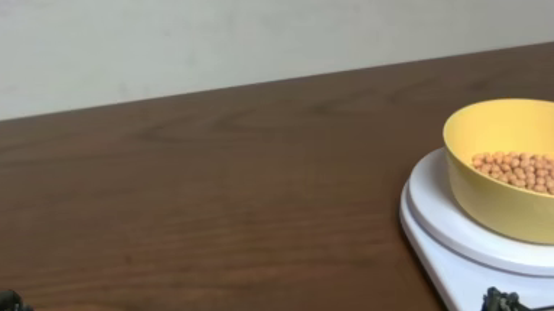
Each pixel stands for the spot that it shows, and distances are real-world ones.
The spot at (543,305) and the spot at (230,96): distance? ~41.2 centimetres
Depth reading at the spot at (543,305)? ~26.9 centimetres
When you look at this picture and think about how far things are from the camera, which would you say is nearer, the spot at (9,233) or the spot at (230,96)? the spot at (9,233)
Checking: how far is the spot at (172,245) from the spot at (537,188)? ~25.3 centimetres
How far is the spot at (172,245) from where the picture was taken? ~35.7 centimetres
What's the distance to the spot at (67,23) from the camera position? ~53.9 centimetres
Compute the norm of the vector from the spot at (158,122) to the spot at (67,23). ~16.0 centimetres
